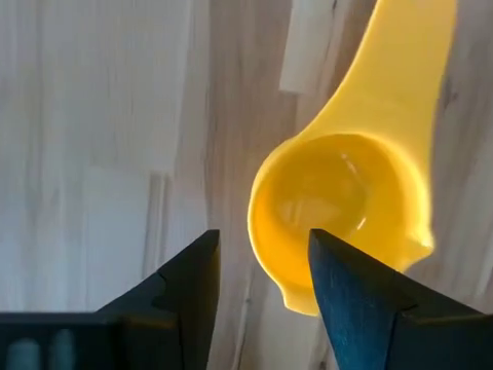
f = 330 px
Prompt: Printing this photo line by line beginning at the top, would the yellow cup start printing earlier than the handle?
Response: no

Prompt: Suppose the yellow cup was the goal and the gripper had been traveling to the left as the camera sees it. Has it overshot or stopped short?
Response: overshot

